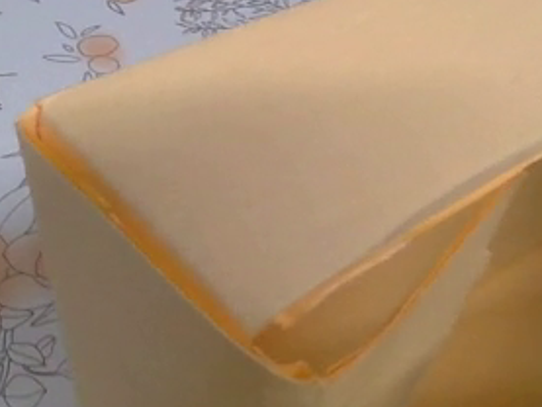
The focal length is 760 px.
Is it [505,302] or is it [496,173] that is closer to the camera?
[496,173]

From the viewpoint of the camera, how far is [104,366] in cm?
9.8

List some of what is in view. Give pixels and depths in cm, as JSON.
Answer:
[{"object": "orange paper box", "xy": [362, 126], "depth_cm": 8.2}]

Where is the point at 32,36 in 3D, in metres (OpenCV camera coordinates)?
(-0.078, -0.054, 0.247)

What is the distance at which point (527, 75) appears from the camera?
9.0 centimetres

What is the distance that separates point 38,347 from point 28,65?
4.00 inches

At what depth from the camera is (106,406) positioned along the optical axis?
105mm

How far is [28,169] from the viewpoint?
0.08m

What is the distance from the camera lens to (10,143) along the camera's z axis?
0.704 feet

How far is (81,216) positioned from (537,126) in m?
0.05

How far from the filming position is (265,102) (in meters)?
0.08

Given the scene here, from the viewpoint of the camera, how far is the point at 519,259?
205mm

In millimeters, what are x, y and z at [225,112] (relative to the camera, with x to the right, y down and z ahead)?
(-5, -10, 82)

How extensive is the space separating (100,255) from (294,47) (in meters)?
0.03

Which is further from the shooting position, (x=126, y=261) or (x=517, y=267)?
(x=517, y=267)

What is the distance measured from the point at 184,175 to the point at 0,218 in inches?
5.33

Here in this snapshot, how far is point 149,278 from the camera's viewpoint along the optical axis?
74 millimetres
